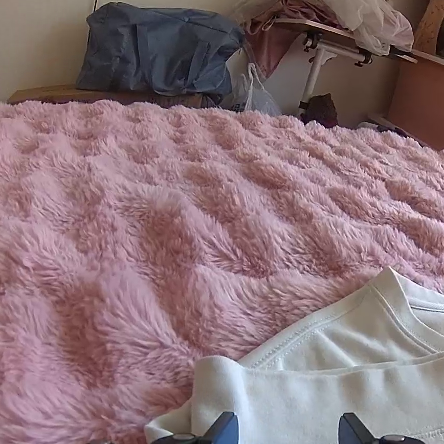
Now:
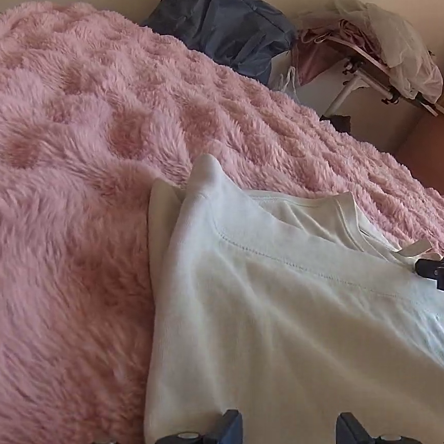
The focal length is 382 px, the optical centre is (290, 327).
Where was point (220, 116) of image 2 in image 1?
[190, 222]
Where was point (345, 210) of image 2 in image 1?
[391, 299]
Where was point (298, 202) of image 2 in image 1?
[331, 315]
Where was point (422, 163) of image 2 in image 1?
[419, 113]
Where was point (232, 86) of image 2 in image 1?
[193, 133]
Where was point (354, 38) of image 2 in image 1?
[303, 12]
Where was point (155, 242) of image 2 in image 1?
out of view
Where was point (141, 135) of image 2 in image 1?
[99, 334]
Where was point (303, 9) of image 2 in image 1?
[237, 1]
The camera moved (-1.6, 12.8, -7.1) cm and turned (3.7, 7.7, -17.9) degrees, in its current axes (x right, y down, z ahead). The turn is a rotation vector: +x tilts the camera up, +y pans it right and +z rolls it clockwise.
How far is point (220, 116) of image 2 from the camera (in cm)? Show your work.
Same point in image 1: (190, 222)
Lens distortion: too large to triangulate
Depth by eye ≈ 34.6 cm
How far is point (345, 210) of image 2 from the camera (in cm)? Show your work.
Same point in image 1: (391, 299)
Lens distortion: too large to triangulate
Depth by eye ≈ 35.2 cm
